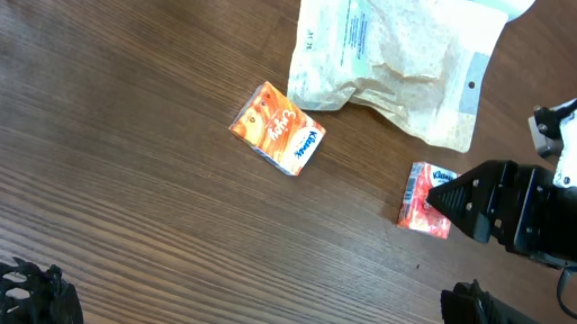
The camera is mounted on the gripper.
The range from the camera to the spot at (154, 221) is 0.313 m.
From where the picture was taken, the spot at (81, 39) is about 0.287 m away.
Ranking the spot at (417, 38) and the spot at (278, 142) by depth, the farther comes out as the spot at (417, 38).
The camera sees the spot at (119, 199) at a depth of 0.301 m.
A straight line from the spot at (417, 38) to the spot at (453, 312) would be 0.348 m long.
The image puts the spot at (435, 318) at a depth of 0.442 m.
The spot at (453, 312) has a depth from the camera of 0.094 m.
